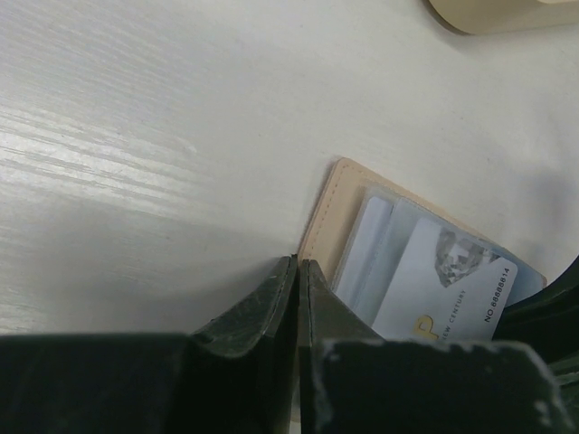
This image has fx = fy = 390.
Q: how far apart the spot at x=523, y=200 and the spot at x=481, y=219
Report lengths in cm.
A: Approx. 4.1 cm.
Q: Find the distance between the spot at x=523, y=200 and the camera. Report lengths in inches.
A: Approx. 8.9 in.
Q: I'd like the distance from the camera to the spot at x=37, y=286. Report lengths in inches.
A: Approx. 4.6 in.
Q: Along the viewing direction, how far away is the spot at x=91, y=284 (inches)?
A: Approx. 4.8 in.
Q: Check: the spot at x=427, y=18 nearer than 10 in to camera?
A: Yes.
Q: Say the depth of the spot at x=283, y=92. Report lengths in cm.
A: Approx. 15.3 cm.
